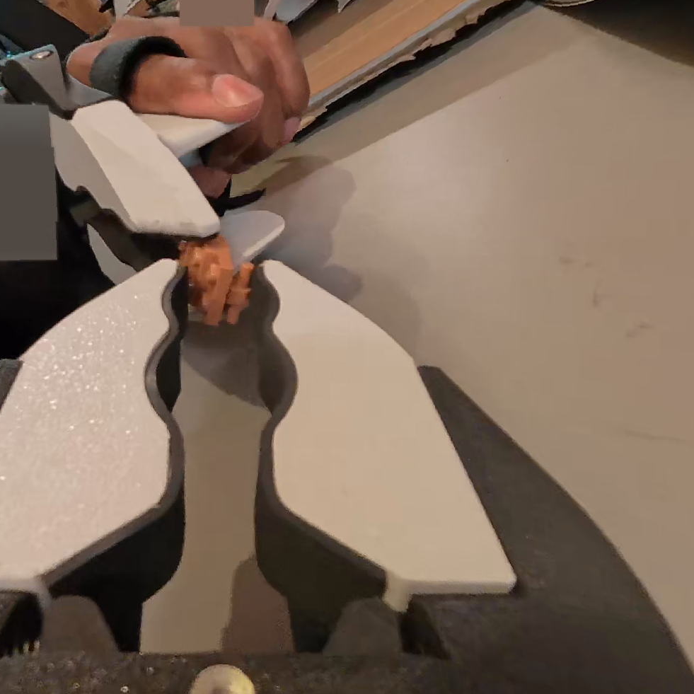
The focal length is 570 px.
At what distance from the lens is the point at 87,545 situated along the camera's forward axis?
0.062 meters

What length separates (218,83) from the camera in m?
0.156

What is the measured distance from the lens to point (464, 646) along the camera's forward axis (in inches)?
2.52

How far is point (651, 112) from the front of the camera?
232 mm

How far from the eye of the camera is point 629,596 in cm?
7.4

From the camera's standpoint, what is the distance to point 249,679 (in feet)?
0.173

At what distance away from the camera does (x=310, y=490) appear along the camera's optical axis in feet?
0.248

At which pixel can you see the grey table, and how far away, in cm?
(571, 292), 20.5 cm

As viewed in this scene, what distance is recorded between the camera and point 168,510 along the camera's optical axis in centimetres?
6.9

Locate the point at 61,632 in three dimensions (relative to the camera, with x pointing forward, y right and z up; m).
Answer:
(0.054, -0.030, -0.029)
